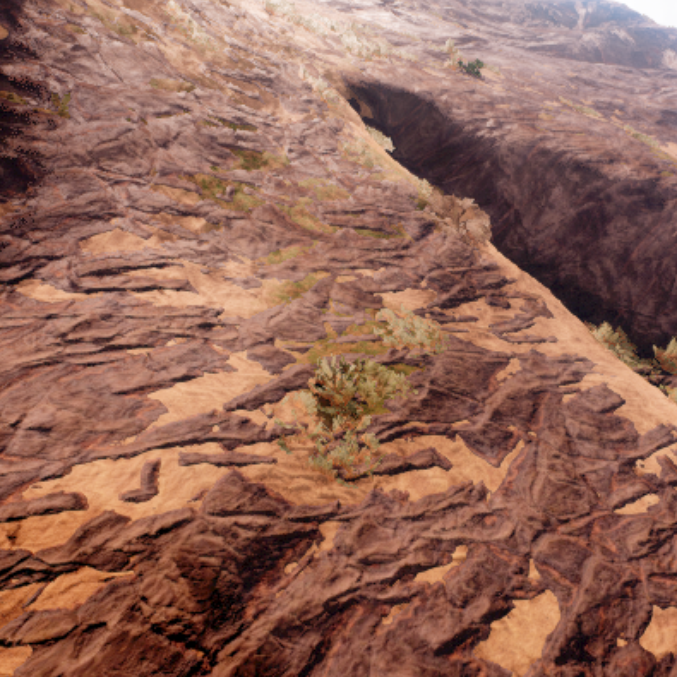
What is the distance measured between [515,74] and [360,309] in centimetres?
1465

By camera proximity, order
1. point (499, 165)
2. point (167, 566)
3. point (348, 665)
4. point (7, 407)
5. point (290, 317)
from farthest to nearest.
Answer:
point (499, 165)
point (290, 317)
point (7, 407)
point (167, 566)
point (348, 665)

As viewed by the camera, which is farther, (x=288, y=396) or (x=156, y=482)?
(x=288, y=396)

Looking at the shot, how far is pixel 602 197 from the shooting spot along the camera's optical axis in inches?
424

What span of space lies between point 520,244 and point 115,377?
27.9ft

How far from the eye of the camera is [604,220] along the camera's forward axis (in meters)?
10.8

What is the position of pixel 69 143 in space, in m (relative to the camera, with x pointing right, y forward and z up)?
(-2.90, 6.58, 2.16)

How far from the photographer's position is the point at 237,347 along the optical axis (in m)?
5.30

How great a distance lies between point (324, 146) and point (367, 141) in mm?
1199

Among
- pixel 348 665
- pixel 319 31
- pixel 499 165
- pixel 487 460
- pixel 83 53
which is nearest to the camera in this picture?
pixel 348 665

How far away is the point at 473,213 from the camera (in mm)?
8116

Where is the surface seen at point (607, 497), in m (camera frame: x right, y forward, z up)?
(2.47, 4.70, -1.46)

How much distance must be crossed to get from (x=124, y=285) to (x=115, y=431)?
1.87 metres

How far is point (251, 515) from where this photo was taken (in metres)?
3.92

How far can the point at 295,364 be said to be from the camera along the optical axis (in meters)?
5.30

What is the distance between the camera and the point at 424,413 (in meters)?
5.17

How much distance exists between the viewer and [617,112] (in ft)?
55.9

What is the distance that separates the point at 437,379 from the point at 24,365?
3623 mm

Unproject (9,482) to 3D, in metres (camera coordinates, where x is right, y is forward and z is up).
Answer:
(-2.04, 3.79, -0.91)

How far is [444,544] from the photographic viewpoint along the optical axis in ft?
13.3

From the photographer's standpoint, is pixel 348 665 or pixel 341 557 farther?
pixel 341 557

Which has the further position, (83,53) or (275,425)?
(83,53)

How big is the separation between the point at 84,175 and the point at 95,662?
5.02m
